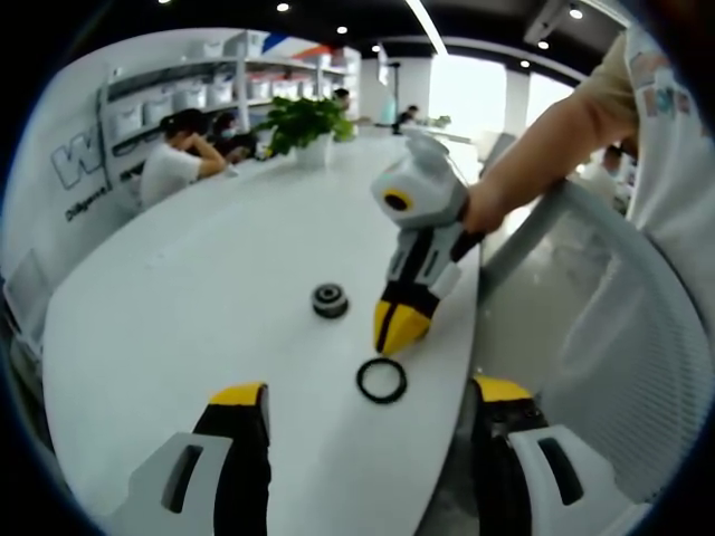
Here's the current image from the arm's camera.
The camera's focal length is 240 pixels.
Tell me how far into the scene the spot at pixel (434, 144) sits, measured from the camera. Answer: 172mm
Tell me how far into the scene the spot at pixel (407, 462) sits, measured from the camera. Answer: 144mm
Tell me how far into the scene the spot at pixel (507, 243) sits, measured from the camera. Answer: 295mm
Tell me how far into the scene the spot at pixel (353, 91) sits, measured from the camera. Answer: 3560mm
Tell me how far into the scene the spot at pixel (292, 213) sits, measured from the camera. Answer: 488mm
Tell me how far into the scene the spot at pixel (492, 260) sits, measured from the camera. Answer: 322mm
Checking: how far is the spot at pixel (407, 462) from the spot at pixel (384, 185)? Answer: 235mm
